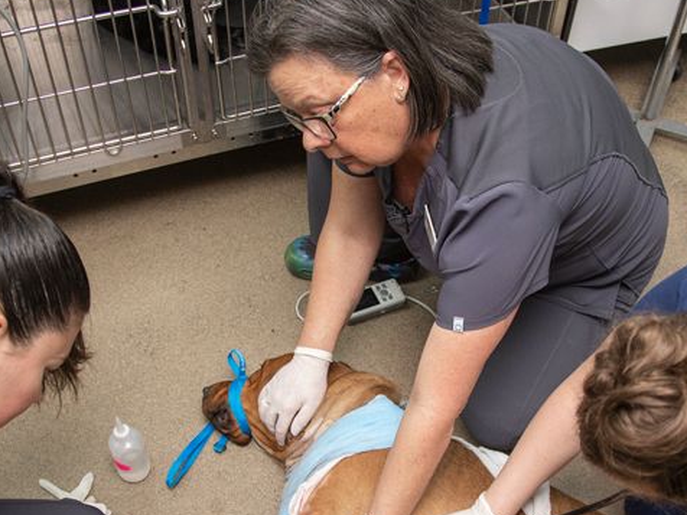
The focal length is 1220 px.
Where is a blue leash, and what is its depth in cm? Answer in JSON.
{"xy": [209, 429], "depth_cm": 211.8}
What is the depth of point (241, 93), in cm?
245.0
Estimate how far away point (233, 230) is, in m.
2.508
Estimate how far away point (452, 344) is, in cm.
168.0
